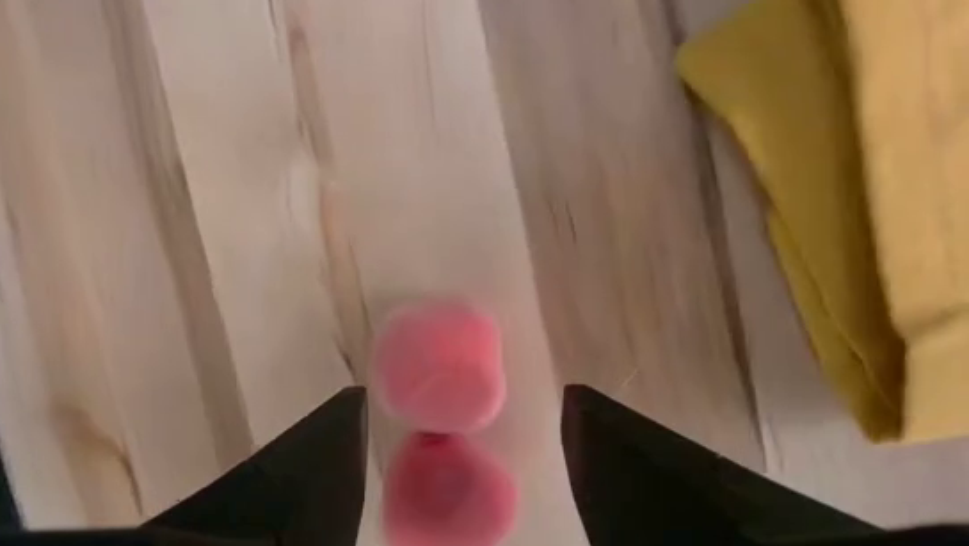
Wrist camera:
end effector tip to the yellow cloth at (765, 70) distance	3.6 inches
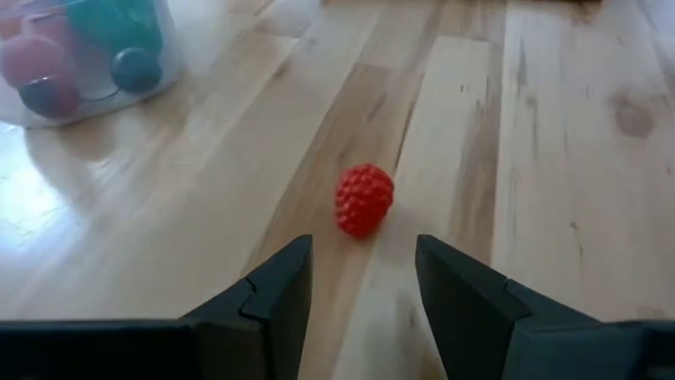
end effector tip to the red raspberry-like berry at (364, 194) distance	1.0 inches
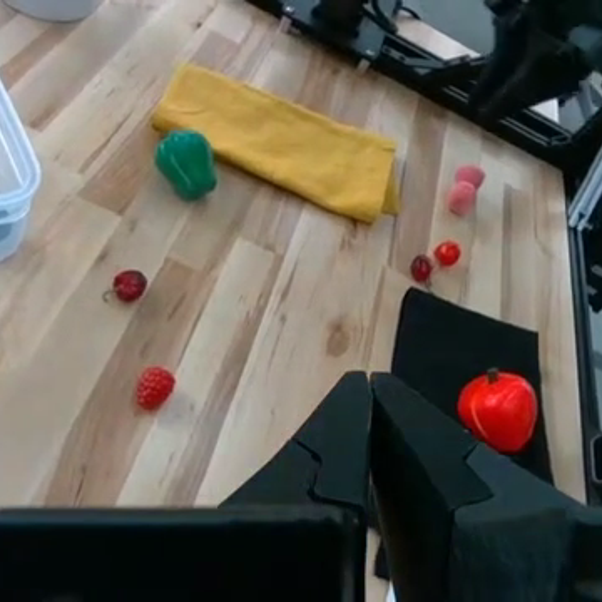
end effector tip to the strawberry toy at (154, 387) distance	10.8 inches
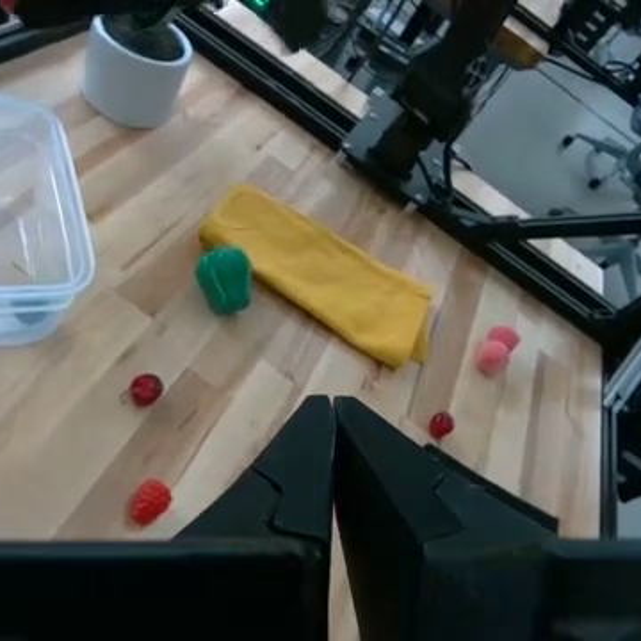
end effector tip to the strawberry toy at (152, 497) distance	11.1 inches
